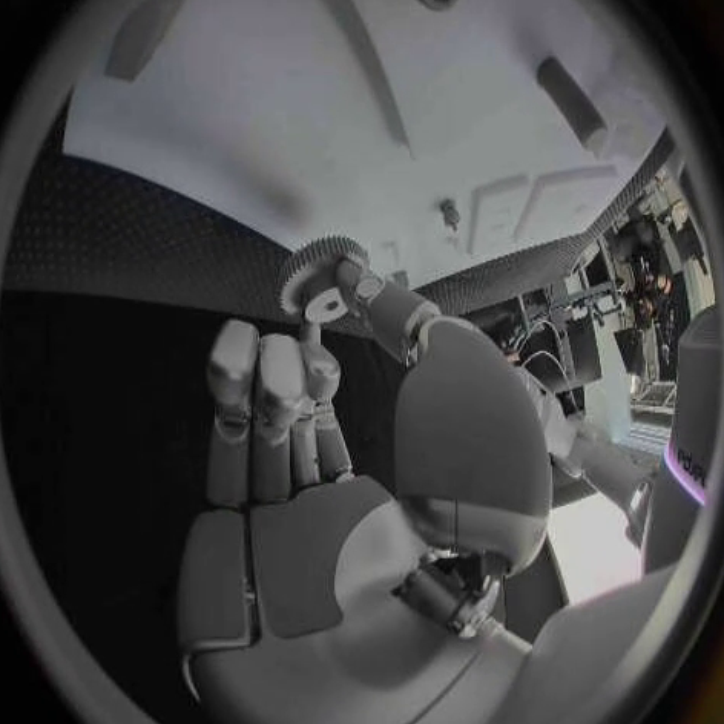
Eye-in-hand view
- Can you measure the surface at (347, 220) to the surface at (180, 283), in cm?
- 17.1 cm
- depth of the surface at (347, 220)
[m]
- 0.153 m
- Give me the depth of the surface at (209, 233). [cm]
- 12.1 cm
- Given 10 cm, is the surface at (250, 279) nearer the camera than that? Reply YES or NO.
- NO
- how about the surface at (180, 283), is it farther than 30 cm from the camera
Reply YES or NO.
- NO
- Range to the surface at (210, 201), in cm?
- 9.5 cm
